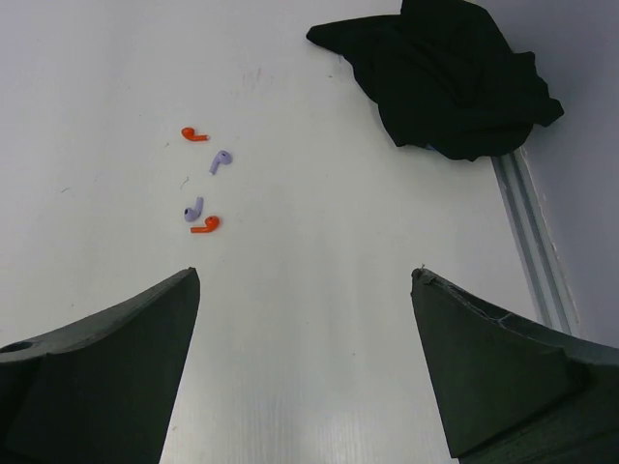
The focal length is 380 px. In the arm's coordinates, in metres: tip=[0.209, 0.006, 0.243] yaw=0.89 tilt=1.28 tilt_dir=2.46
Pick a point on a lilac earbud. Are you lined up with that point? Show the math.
Lilac earbud: at (222, 159)
Spot straight below the gripper: (304, 342)
Offset right in the picture ~ -0.096 m
Offset up in the picture ~ 0.203 m
Picture right, in the arm's axes = (cos(yaw), sin(yaw)) = (cos(0.89), sin(0.89)) = (0.629, 0.777)
Picture up, in the arm's axes = (-sin(yaw), cos(yaw)) = (-0.777, 0.629)
Move = offset right * picture right + offset up * picture up = -0.096 * (0.629, 0.777) + 0.203 * (-0.777, 0.629) = (-0.218, 0.053) m
Target = tip + move = (0.209, 0.006) + (-0.218, 0.053) = (-0.009, 0.059) m
Distance to move = sqrt((-0.218)**2 + 0.053**2) = 0.224 m
Lined up (within 0.02 m)? 0.224 >= 0.02, so no
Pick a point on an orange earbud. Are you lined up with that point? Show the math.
Orange earbud: at (188, 132)
Spot straight below the gripper: (304, 342)
Offset right in the picture ~ -0.141 m
Offset up in the picture ~ 0.241 m
Picture right, in the arm's axes = (cos(yaw), sin(yaw)) = (cos(0.89), sin(0.89)) = (0.629, 0.777)
Picture up, in the arm's axes = (-sin(yaw), cos(yaw)) = (-0.777, 0.629)
Move = offset right * picture right + offset up * picture up = -0.141 * (0.629, 0.777) + 0.241 * (-0.777, 0.629) = (-0.276, 0.042) m
Target = tip + move = (0.209, 0.006) + (-0.276, 0.042) = (-0.067, 0.048) m
Distance to move = sqrt((-0.276)**2 + 0.042**2) = 0.279 m
Lined up (within 0.02 m)? 0.279 >= 0.02, so no
